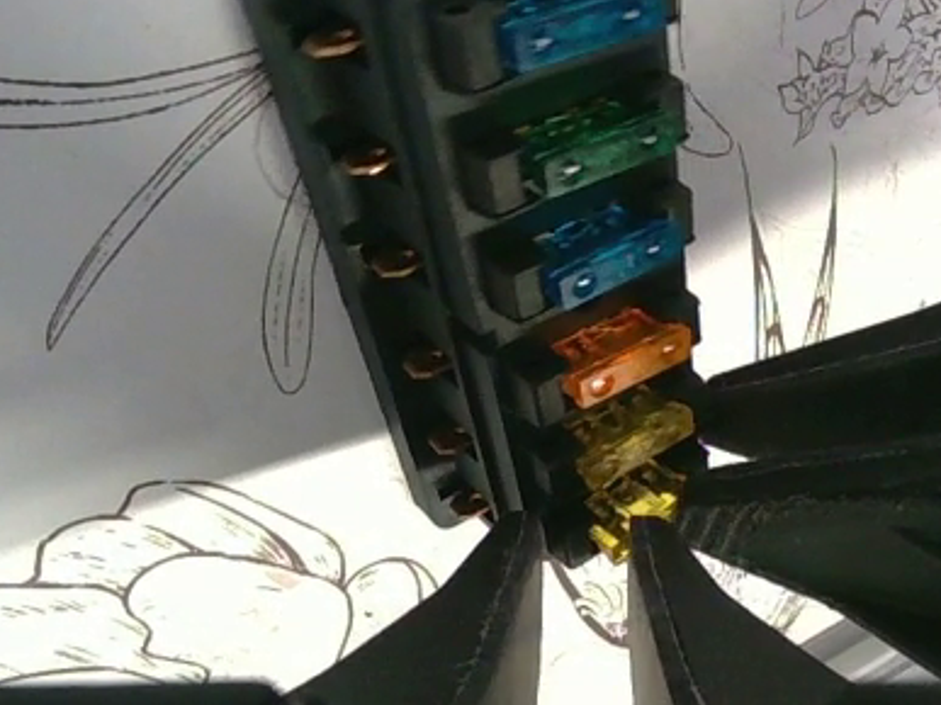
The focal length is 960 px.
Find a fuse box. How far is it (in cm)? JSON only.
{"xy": [460, 37], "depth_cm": 10.3}
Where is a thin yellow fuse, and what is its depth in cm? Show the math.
Location: (633, 426)
Edges: (580, 455), (678, 401)
Size in the image = √((678 - 580)² + (455 - 401)²) = 112 px
True size ≈ 1.7 cm
Depth = focal length × true size / size in the image = 960 × 1.7 / 112 = 14.6 cm
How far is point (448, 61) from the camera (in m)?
0.107
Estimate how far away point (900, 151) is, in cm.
20.2
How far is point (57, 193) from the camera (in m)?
0.113
